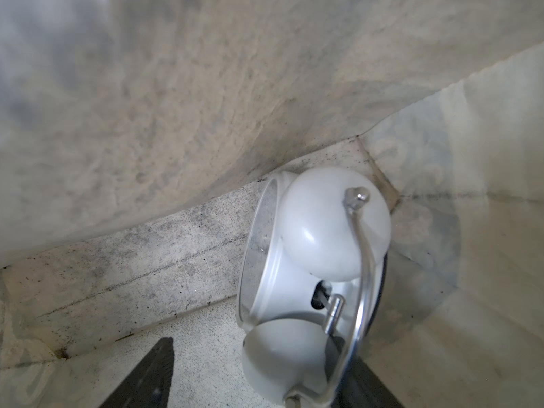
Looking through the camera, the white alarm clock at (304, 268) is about 94mm away.
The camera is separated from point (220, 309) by 208mm.
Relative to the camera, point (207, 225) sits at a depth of 223mm.
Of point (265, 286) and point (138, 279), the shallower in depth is point (265, 286).
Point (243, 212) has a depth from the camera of 228mm.
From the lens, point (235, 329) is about 200mm away.
